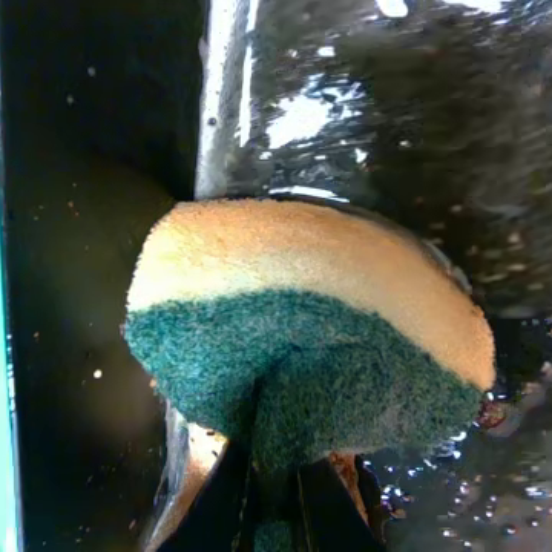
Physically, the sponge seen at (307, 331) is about 6 centimetres in length.
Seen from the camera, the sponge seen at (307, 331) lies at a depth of 8 centimetres.
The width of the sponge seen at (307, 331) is 4 centimetres.
